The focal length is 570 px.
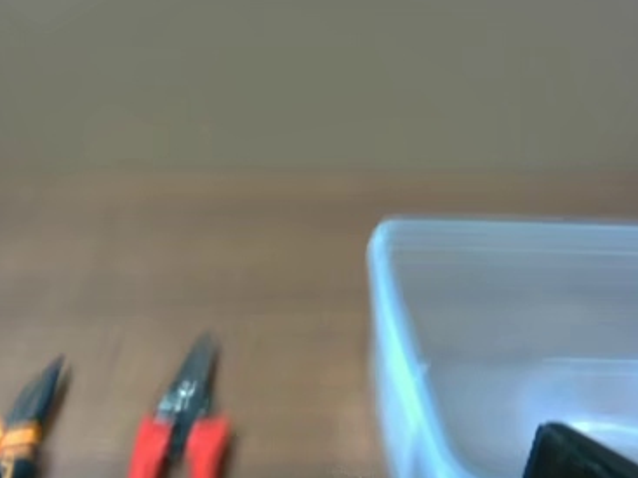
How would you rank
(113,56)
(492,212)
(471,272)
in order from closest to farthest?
1. (471,272)
2. (113,56)
3. (492,212)

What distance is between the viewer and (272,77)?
1.854 ft

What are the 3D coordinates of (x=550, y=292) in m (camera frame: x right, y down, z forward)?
(0.132, 0.031, 0.338)

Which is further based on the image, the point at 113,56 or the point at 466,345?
the point at 113,56

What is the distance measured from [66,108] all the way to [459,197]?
1.360 feet

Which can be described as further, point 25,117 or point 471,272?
point 25,117

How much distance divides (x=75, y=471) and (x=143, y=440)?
0.124ft

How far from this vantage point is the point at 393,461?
308 mm

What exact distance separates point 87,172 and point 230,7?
233 millimetres

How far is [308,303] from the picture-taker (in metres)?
0.43

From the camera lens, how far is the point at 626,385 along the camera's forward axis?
1.234ft

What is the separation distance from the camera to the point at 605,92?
24.44 inches

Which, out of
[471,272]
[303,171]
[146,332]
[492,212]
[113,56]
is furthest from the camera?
[303,171]

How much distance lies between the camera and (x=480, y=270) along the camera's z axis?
0.32 meters

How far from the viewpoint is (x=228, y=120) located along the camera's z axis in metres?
0.58

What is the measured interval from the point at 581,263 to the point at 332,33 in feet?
1.09

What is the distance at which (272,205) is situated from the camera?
56.1 centimetres

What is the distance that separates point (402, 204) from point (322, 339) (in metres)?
0.23

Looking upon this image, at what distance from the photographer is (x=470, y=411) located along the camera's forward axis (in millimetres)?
347

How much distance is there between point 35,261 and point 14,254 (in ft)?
0.08

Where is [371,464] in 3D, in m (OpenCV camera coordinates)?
(0.028, 0.123, 0.308)

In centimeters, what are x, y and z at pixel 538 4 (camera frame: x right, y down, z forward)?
(20.7, -22.3, 56.0)

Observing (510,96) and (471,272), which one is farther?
(510,96)
